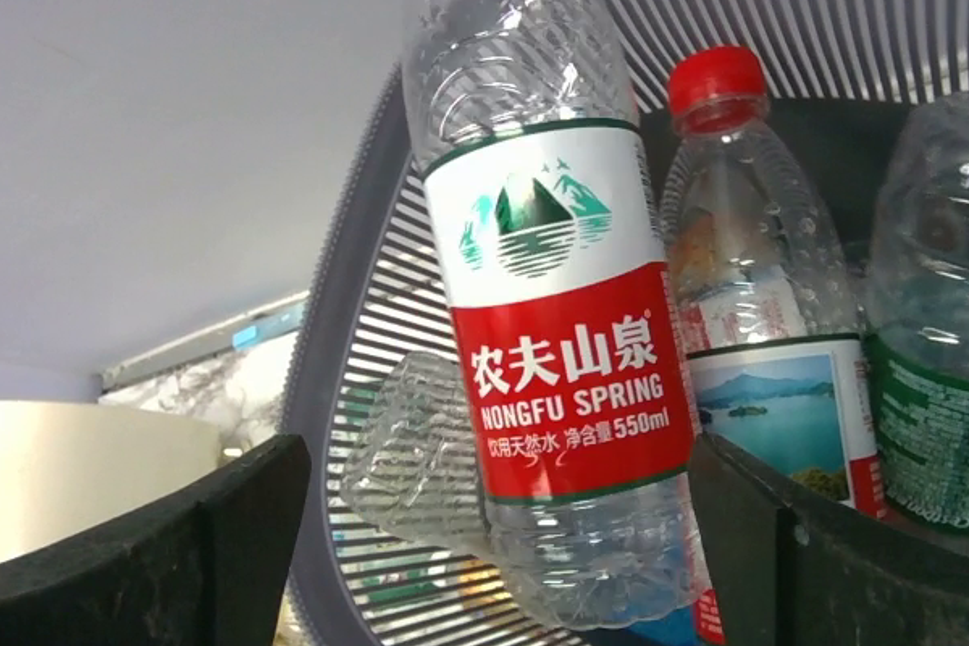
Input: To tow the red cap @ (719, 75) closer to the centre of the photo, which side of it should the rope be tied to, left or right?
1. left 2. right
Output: 1. left
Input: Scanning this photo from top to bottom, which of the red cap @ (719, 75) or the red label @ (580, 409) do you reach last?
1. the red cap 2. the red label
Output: 2. the red label
